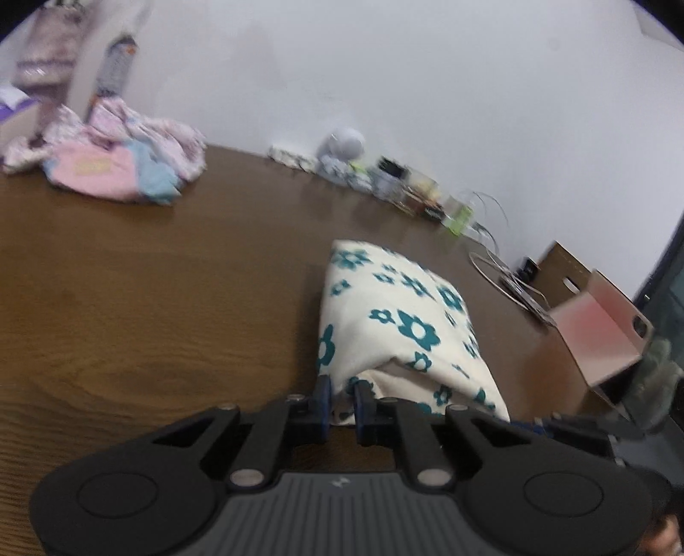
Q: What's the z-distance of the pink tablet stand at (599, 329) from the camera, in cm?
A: 52.0 cm or so.
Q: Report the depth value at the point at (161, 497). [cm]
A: 4.8 cm, roughly.
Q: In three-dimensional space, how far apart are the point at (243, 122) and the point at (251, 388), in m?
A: It comes to 0.610 m.
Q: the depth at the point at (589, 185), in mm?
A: It's about 1084 mm away.
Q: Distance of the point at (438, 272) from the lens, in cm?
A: It's about 49.9 cm away.
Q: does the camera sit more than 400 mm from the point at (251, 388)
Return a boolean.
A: false
